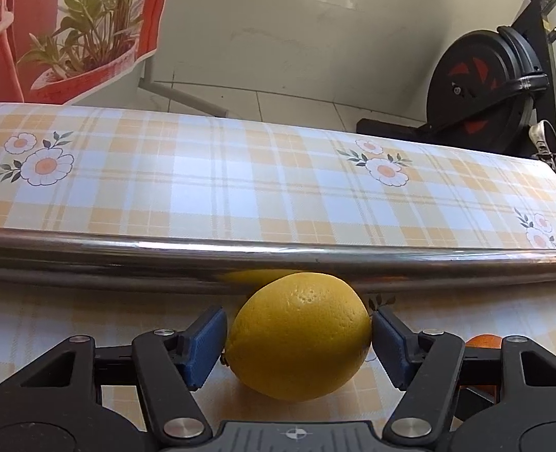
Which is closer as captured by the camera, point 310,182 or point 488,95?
point 310,182

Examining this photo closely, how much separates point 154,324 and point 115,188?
0.10m

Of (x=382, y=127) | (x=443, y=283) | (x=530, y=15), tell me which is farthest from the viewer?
(x=382, y=127)

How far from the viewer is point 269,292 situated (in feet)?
0.46

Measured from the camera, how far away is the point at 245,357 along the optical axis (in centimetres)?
13.4

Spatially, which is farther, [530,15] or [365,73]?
[365,73]

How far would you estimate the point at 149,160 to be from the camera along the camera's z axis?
26.1 centimetres

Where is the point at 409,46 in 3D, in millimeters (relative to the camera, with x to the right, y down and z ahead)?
(480, -665, 1256)

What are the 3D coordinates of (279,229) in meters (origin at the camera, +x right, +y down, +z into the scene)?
(0.001, 0.002, 0.245)

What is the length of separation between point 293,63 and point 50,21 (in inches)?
33.73

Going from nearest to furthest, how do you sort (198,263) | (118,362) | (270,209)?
(118,362) < (198,263) < (270,209)

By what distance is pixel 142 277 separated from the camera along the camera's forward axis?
178 millimetres

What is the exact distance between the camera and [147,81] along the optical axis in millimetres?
1064

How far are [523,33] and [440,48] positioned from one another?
443mm

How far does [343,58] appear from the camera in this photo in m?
1.27

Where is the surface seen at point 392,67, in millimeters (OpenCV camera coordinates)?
(426, -595, 1320)

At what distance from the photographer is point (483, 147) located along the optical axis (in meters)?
1.01

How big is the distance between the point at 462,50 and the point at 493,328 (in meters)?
1.17

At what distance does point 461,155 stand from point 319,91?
1.05m

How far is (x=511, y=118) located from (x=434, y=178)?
0.79 m

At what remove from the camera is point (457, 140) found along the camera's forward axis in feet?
3.66

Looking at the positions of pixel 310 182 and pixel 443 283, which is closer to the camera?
pixel 443 283

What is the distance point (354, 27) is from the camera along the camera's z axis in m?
1.18
